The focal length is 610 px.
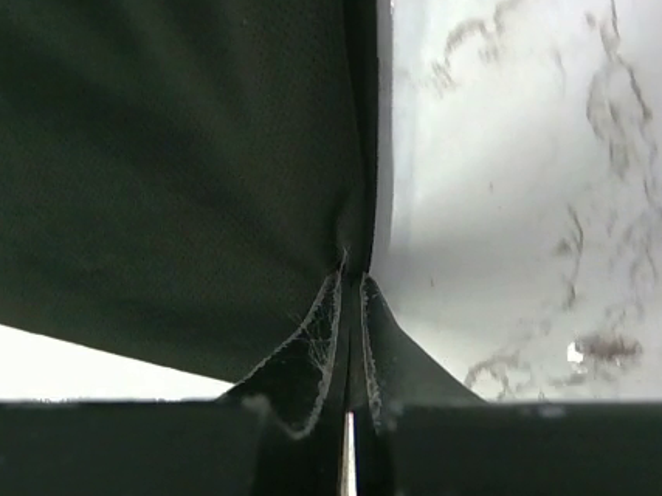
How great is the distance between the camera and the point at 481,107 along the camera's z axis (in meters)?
0.123

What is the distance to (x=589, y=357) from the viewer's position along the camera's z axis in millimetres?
136

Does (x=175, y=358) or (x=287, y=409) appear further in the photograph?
(x=175, y=358)

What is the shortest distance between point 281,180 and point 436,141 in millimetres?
43

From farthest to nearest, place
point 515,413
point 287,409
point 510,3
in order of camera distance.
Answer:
point 510,3, point 287,409, point 515,413

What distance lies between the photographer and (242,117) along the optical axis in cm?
15.0

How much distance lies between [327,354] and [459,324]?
0.193 ft

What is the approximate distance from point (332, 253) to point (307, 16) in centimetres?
5.9

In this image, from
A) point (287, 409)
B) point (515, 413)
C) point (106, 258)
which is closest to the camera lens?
point (515, 413)

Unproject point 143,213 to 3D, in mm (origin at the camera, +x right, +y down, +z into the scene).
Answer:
(-56, -11, 182)

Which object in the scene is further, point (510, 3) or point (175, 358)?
point (175, 358)

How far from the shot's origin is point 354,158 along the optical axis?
14.3 cm

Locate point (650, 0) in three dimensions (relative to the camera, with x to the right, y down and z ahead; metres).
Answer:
(0.057, -0.044, 0.103)

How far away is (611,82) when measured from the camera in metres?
0.111

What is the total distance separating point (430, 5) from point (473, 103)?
0.071ft

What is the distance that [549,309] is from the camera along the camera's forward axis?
13.5 centimetres

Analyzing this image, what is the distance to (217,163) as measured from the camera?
161mm

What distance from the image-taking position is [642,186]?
11.7 centimetres

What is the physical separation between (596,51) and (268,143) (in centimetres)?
7.7

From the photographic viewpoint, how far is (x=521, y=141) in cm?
12.3

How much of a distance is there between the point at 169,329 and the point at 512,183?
121mm

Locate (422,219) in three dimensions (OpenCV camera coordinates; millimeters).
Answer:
(21, -7, 139)

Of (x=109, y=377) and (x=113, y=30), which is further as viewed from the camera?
(x=109, y=377)
